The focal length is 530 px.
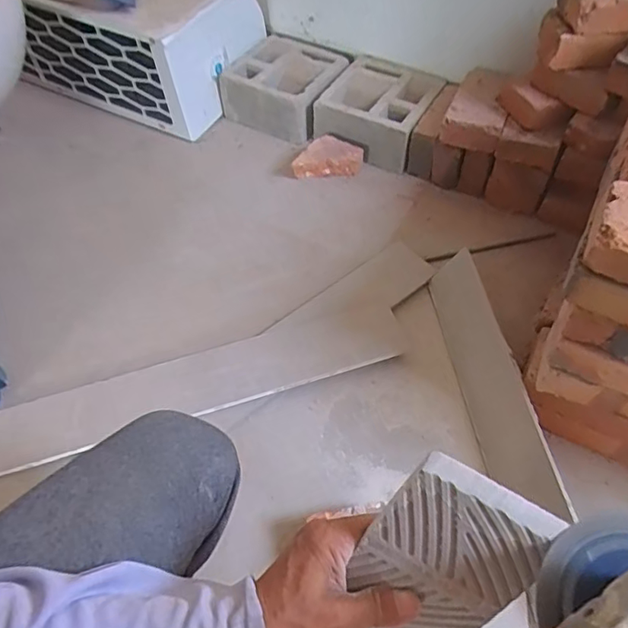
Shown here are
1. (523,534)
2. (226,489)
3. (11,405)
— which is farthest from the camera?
(11,405)

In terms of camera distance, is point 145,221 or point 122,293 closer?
point 122,293

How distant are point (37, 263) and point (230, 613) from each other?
0.818m

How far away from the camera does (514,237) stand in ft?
3.026

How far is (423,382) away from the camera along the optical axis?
2.507 ft

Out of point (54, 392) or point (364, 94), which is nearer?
point (54, 392)

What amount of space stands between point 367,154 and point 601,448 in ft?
2.172

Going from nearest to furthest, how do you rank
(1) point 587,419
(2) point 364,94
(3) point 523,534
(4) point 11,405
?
1. (3) point 523,534
2. (1) point 587,419
3. (4) point 11,405
4. (2) point 364,94

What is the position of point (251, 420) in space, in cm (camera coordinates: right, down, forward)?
(-8.6, 14.6, 72.7)

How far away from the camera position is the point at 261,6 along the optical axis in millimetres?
1161

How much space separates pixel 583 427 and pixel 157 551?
542 mm

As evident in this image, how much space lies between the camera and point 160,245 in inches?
41.40

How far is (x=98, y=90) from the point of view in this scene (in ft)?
3.517

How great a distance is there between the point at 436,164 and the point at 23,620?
91.6 centimetres

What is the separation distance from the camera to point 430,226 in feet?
3.113

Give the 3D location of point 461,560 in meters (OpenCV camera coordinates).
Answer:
(0.089, 0.149, 0.314)

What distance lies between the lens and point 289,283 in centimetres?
94.0

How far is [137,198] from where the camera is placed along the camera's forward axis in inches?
42.79

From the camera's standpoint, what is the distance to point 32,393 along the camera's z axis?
0.756 m

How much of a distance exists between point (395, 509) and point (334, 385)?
1.475 feet

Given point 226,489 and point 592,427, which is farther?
point 592,427

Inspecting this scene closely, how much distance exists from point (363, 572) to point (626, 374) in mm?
392

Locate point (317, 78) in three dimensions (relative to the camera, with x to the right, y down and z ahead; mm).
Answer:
(8, -487, 1093)
